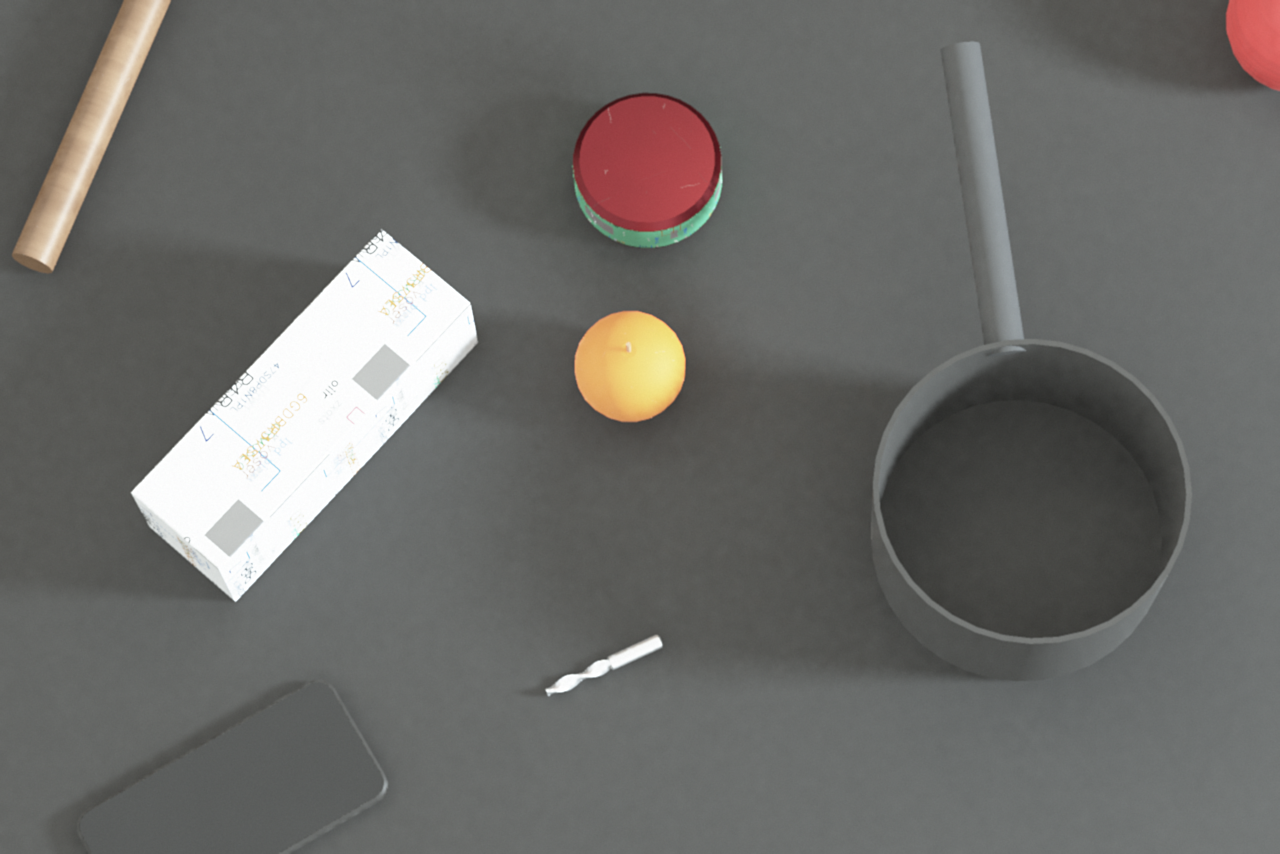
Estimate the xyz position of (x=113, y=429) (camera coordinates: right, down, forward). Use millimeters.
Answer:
(-299, 1, 2080)

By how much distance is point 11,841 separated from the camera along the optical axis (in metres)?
2.010

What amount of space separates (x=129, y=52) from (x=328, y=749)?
42.8 centimetres

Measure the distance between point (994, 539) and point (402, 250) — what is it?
367 mm

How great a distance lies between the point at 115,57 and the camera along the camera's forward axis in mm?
2121

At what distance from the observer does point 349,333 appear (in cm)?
202.1

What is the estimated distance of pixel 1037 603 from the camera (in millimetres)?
2034

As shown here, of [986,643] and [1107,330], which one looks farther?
[1107,330]

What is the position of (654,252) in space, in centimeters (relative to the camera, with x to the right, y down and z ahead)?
(0.8, -10.0, 210.5)

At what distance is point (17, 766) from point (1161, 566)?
2.100 feet

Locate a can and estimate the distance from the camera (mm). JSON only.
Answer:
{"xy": [647, 170], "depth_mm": 2083}

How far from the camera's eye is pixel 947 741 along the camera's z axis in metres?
2.015

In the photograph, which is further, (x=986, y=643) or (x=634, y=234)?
(x=634, y=234)

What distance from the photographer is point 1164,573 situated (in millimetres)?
1943

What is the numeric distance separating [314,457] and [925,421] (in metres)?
0.340

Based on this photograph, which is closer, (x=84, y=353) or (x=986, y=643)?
(x=986, y=643)

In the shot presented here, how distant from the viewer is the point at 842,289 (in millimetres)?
2096

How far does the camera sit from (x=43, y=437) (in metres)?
2.079
